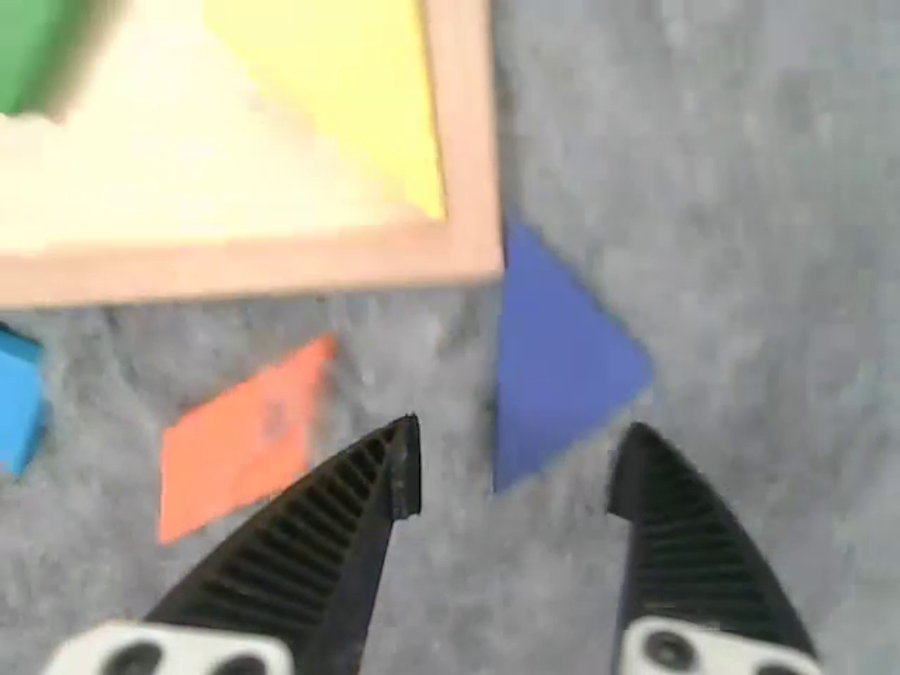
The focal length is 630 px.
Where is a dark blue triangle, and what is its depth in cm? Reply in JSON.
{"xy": [554, 359], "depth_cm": 14.3}
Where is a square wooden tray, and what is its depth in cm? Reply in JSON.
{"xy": [281, 260], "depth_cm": 13.3}
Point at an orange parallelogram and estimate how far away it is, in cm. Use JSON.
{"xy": [246, 436], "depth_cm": 14.5}
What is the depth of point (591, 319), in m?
0.139
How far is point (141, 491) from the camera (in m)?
0.166
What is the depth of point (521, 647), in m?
0.189
